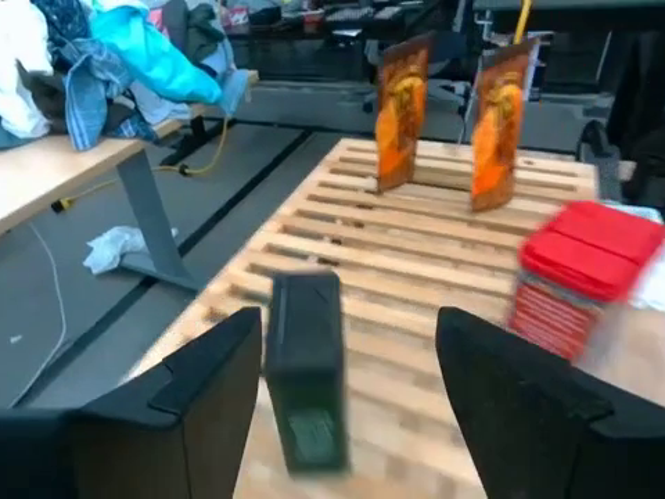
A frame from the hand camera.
Estimate the camera's range to the red tin seen at x=579, y=270. Give it in m. Tell me briefly. Answer: 0.19 m or so.
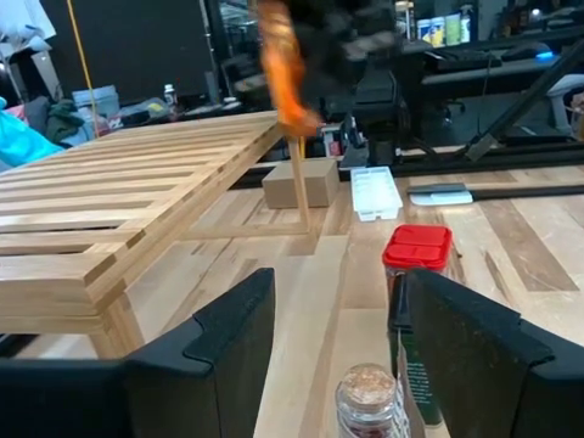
Estimate the camera's range to point x=383, y=310. Give it in m. Tell me briefly. Answer: 0.37 m or so.
